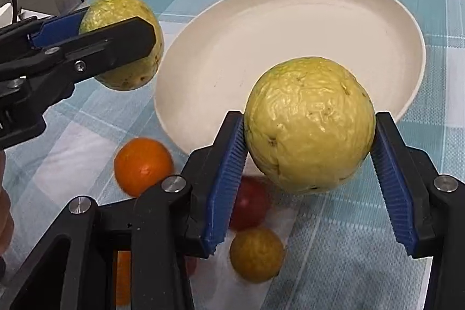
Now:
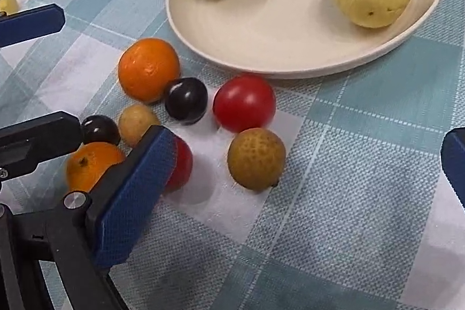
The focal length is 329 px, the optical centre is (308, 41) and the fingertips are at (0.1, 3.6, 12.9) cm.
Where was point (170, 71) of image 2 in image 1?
[164, 170]
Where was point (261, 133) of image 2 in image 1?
[259, 234]
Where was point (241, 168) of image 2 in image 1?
[244, 267]
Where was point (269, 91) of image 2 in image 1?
[263, 189]
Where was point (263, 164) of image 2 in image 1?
[264, 263]
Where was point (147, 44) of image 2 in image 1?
[141, 145]
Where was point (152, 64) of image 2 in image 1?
[147, 166]
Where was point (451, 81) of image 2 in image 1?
[436, 162]
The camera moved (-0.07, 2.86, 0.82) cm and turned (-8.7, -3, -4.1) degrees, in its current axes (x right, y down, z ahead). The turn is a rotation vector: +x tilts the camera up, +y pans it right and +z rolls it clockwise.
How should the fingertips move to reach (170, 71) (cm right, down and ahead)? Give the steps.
Same point in image 1: (164, 170)
Lens distortion: too large to triangulate
Depth by eye ≈ 18.5 cm
Right of the camera ≈ -8.3 cm
Down from the camera ≈ 1.8 cm
From the fingertips = (right, down, depth) − fingertips = (-8.3, 1.8, 18.5) − (0.1, 3.6, 12.9) = (-8.4, -1.8, 5.6) cm
Between the fingers? no
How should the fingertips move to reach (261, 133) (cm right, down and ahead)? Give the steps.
Same point in image 1: (259, 234)
Lens distortion: too large to triangulate
Depth by eye ≈ 14.5 cm
Right of the camera ≈ -2.2 cm
Down from the camera ≈ 4.2 cm
From the fingertips = (right, down, depth) − fingertips = (-2.2, 4.2, 14.5) − (0.1, 3.6, 12.9) = (-2.3, 0.6, 1.6) cm
Between the fingers? maybe
